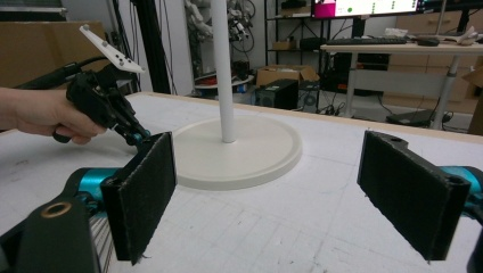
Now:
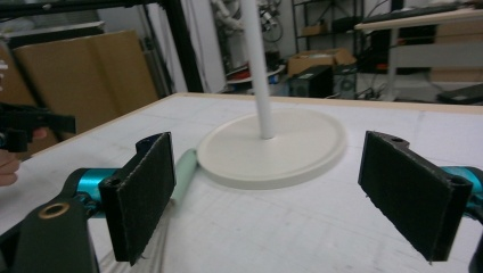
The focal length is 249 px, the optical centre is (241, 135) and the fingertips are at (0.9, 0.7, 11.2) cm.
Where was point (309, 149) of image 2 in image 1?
[266, 154]
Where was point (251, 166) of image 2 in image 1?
[209, 167]
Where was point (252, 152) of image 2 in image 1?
[211, 155]
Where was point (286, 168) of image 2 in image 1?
[243, 171]
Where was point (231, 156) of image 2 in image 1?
[191, 157]
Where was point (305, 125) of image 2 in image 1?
[265, 132]
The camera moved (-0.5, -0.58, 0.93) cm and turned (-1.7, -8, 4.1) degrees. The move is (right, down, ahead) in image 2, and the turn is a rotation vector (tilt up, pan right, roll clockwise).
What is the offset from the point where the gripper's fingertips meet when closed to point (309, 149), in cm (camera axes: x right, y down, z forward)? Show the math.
Same point in image 1: (266, 154)
Lens distortion: small
Without the rotation = (266, 154) rotated by (1.7, 8, -4.1) degrees = (303, 144)
Disparity in x = 303 - 309 = -6 px, too small to triangulate
Depth ≈ 30.1 cm
Right of the camera = (x - centre x) × depth / focal length = (309 - 241) × 30.1 / 249 = 8.2 cm
Down from the camera = (y - centre y) × depth / focal length = (149 - 135) × 30.1 / 249 = 1.7 cm
From the fingertips = (right, down, depth) - fingertips = (8.2, 1.7, 30.1) - (0.9, 0.7, 11.2) = (7.3, 1.0, 18.9) cm
Between the fingers? no
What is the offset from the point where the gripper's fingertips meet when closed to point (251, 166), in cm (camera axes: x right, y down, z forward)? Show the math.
Same point in image 1: (209, 167)
Lens distortion: small
Without the rotation = (209, 167) rotated by (1.7, 8, -4.1) degrees = (246, 160)
Disparity in y = 160 - 166 = -6 px, too small to triangulate
Depth ≈ 29.3 cm
Right of the camera = (x - centre x) × depth / focal length = (251 - 241) × 29.3 / 249 = 1.2 cm
Down from the camera = (y - centre y) × depth / focal length = (166 - 135) × 29.3 / 249 = 3.6 cm
From the fingertips = (right, down, depth) - fingertips = (1.2, 3.6, 29.3) - (0.9, 0.7, 11.2) = (0.3, 2.9, 18.1) cm
Between the fingers? no
